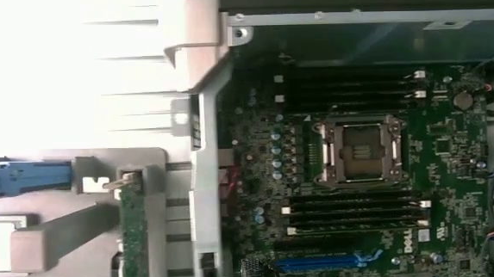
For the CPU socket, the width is 8.4 centimeters.
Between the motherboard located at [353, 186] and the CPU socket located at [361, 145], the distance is 4.4 centimeters.
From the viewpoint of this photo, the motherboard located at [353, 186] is 36.2 centimeters away.
